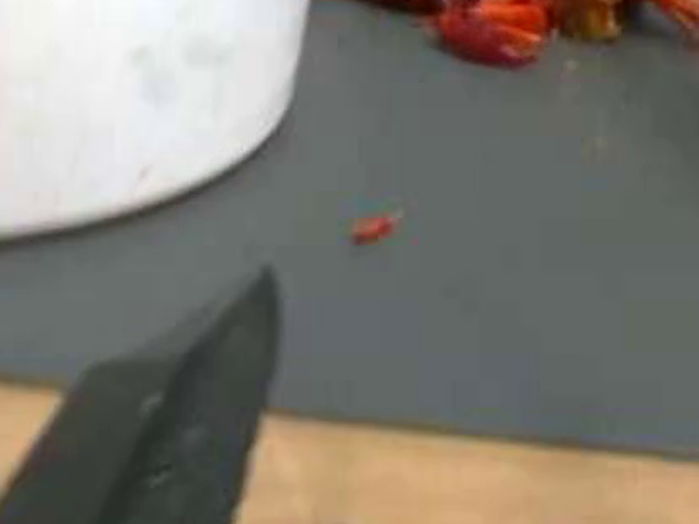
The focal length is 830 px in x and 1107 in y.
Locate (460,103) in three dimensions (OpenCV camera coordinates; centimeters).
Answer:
(4.2, -4.4, 29.7)

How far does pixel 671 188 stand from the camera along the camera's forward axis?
0.262 m

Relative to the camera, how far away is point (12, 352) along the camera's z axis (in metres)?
0.176

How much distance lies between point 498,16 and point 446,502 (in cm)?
22.6

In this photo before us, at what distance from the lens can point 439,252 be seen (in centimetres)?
21.8

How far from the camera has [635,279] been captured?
21.5cm

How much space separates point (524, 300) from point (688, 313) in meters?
0.045

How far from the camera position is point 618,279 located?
8.44 inches

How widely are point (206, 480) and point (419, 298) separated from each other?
0.331ft

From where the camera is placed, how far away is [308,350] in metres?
0.183

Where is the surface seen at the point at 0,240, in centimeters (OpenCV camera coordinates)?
(-7.8, -0.4, 20.4)

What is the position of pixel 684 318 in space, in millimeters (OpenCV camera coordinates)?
(88, 11, 203)

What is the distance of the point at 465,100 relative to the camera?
301 millimetres

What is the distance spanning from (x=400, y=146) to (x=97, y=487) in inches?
7.41

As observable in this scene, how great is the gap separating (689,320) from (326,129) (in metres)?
0.124

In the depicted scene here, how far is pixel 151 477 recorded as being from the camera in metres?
0.096

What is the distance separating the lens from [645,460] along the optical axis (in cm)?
16.4
